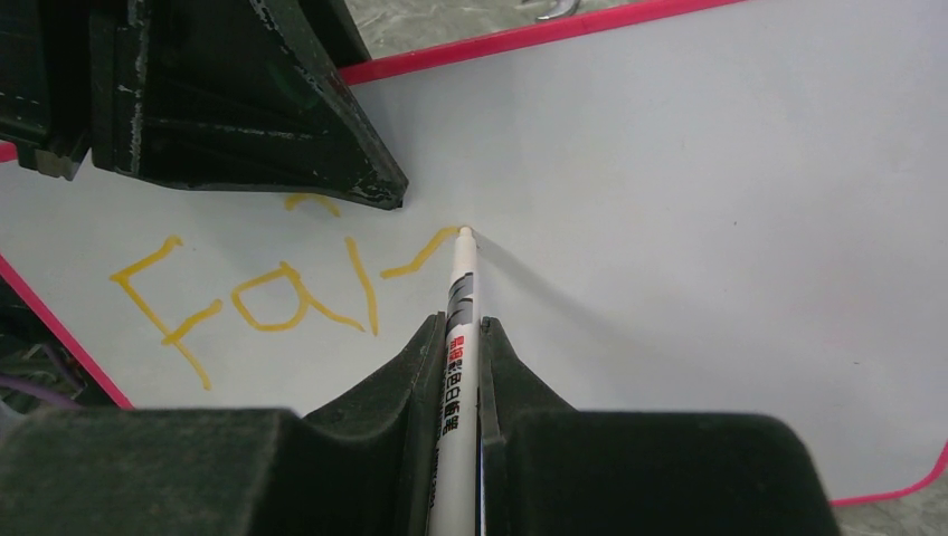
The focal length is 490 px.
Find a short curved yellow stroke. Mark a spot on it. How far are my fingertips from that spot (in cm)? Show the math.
Where the fingertips would meet: at (464, 326), depth: about 14.9 cm
Short curved yellow stroke: at (448, 231), depth: about 18.3 cm
Ahead = object depth - fingertip depth = 18.3 - 14.9 = 3.4 cm
Right of the fingertips: about -0.7 cm
Down from the fingertips: about -3.2 cm
Distance = sqrt(ahead^2 + right^2 + down^2) = sqrt(3.4^2 + (-0.7)^2 + (-3.2)^2) = 4.7 cm
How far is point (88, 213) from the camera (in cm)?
17.3
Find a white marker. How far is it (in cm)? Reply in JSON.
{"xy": [452, 516], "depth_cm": 8.3}
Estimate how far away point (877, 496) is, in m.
0.277
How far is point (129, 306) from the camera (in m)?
0.195
